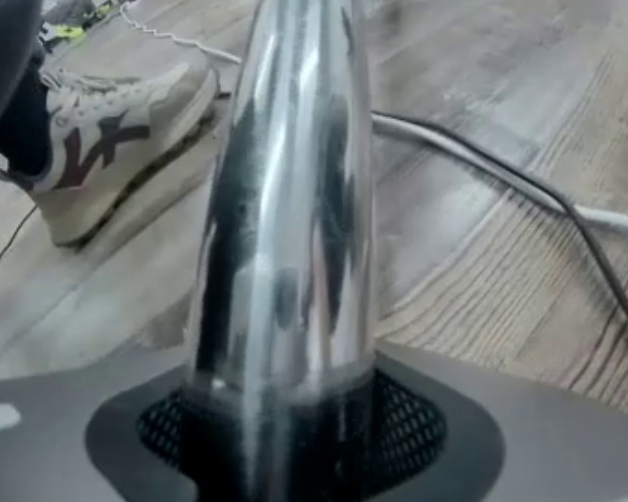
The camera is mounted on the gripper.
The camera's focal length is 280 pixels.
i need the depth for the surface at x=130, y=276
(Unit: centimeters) 20.7 centimeters
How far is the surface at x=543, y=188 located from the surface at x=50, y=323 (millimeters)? 423 millimeters
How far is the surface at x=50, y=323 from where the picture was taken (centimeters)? 20.8 centimeters
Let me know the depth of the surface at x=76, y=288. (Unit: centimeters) 21.8 centimeters
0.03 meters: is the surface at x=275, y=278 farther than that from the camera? Yes
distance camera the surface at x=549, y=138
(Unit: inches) 7.1 inches
